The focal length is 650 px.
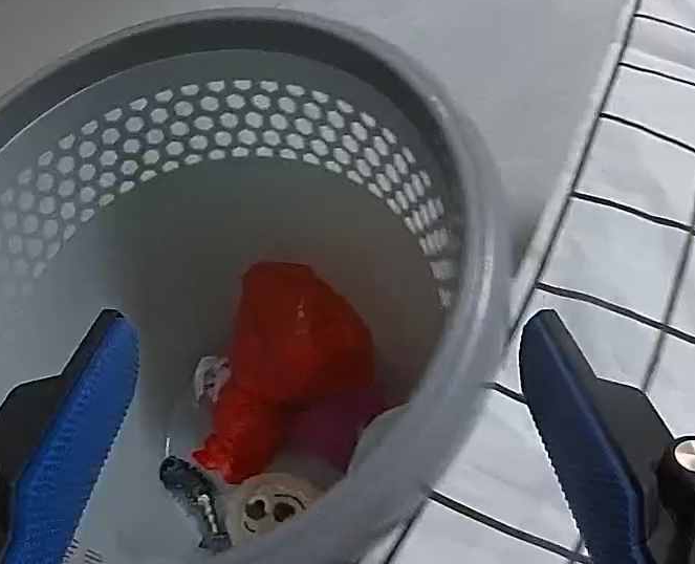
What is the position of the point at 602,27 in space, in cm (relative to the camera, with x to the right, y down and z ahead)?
(41.1, -38.9, 91.1)

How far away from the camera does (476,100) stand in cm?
86.6

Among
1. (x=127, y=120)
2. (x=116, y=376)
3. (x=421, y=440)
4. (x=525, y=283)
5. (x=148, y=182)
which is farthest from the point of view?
(x=148, y=182)

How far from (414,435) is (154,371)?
30.4 cm

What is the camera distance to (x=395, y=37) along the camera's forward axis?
37.91 inches

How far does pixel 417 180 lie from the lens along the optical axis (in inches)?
10.65

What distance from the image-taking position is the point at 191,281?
406 mm

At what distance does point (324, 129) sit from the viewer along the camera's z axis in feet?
1.019

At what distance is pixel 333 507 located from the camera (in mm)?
161

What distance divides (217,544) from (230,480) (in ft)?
0.150

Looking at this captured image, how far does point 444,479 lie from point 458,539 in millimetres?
19

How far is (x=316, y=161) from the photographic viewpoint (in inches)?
13.10

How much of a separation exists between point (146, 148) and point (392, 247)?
14.4 cm

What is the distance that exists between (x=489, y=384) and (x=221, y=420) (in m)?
0.268

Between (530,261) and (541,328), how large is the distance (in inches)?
4.27

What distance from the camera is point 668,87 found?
0.239 m

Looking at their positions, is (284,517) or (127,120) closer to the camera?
(127,120)

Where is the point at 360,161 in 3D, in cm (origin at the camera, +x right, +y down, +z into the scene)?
(0.6, -5.8, 31.1)

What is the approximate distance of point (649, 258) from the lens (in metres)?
0.203

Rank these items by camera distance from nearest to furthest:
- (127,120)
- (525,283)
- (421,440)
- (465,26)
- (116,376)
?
(116,376)
(421,440)
(525,283)
(127,120)
(465,26)

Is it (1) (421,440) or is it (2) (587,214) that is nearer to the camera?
(1) (421,440)

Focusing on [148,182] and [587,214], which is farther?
[148,182]

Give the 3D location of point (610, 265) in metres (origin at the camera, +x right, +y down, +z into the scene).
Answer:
(0.088, -0.003, 0.205)
